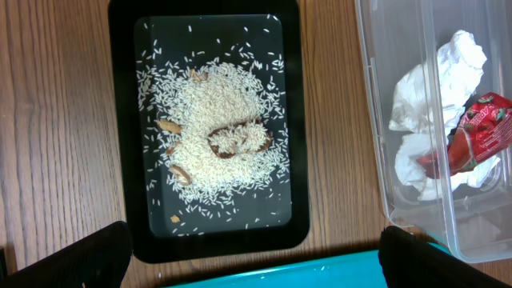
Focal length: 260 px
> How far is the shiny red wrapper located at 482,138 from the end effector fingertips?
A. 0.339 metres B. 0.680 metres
A. 0.339 metres
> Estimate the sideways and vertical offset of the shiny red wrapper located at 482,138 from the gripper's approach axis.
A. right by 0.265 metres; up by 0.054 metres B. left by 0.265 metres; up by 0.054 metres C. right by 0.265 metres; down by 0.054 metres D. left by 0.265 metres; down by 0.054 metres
C. right by 0.265 metres; down by 0.054 metres
